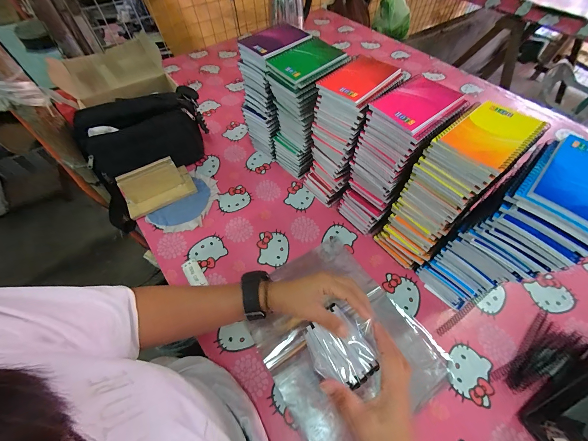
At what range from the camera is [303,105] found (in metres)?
0.466

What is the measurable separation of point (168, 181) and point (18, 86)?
291mm

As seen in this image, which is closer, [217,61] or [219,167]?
[219,167]

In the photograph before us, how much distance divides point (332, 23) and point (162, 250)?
129.1 cm

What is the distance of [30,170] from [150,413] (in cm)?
208.1

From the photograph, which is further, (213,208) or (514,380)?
(213,208)

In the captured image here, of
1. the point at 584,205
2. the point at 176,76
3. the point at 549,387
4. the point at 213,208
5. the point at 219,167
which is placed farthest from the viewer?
the point at 176,76

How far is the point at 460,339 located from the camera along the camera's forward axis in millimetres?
449

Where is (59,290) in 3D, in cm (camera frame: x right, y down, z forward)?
(-23.6, 7.0, 25.1)

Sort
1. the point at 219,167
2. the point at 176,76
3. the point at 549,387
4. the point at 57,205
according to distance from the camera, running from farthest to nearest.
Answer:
1. the point at 57,205
2. the point at 176,76
3. the point at 219,167
4. the point at 549,387

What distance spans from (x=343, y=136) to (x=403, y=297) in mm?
332

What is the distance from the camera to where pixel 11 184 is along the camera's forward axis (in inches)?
60.59

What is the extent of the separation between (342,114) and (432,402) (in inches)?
19.37

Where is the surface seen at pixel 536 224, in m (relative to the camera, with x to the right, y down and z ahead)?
(0.280, 0.005, 0.288)

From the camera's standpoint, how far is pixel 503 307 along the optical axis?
0.479 metres

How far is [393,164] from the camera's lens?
39.9 cm

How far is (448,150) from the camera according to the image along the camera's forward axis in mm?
328

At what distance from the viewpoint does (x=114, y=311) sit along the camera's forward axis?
0.924 feet

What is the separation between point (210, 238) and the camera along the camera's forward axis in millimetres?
567

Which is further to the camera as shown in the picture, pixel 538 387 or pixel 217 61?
pixel 217 61

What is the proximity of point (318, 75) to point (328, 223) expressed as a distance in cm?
30.3

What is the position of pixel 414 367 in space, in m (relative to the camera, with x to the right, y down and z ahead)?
(0.204, 0.248, 0.421)

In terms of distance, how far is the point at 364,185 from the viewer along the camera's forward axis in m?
0.487
